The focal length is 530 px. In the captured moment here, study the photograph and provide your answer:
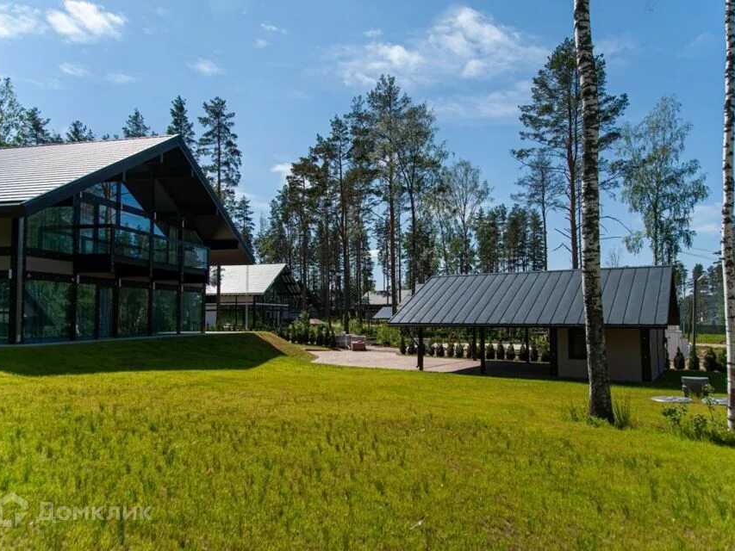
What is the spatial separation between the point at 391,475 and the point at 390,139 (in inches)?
1010

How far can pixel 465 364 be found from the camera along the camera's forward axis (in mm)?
20235

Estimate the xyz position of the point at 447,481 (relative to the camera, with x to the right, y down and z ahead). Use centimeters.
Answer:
(69, 179, 459)

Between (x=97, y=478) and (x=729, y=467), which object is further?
(x=729, y=467)

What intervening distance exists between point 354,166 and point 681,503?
3151cm

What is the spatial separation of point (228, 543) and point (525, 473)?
2780 millimetres

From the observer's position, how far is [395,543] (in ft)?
11.4

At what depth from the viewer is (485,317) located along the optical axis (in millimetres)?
17280

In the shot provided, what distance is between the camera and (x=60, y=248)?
16.1 m

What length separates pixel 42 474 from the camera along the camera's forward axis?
4.28 m

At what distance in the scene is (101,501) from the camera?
3.84 m

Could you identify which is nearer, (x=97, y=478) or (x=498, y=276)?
(x=97, y=478)

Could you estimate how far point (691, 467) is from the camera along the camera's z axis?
5.32m

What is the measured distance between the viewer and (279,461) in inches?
195

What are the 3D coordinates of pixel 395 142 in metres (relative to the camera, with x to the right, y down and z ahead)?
(1.54, -7.18, 28.66)

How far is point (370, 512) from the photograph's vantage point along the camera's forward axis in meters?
3.91

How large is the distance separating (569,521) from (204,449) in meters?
3.35

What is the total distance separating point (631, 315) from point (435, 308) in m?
6.33

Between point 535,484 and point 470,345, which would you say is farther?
point 470,345

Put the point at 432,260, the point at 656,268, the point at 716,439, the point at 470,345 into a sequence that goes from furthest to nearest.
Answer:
the point at 432,260
the point at 470,345
the point at 656,268
the point at 716,439

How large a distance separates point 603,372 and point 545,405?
1831 millimetres

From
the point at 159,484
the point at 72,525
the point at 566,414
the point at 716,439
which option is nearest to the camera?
the point at 72,525

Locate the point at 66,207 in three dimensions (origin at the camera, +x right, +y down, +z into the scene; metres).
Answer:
(-9.22, -2.10, 16.47)
